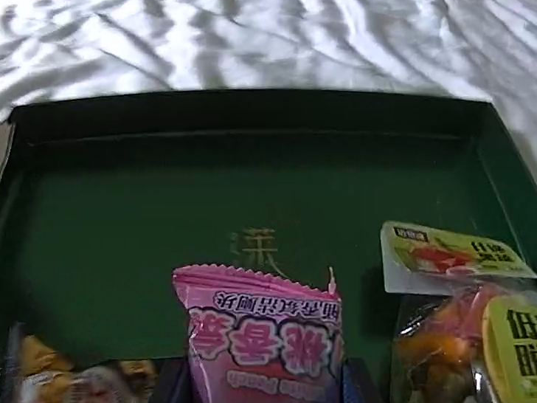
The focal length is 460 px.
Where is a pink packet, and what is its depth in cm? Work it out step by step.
Location: (262, 337)
Edges: (201, 402), (338, 402)
Size in the image = 338 - 201 = 137 px
Real size ~ 3.4 cm
Depth = focal length * real size / size in the image = 460 * 3.4 / 137 = 11.4 cm
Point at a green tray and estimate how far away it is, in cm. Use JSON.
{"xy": [119, 190], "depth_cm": 23.7}
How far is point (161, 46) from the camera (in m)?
0.320
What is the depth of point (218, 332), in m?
0.115
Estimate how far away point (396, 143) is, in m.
0.265
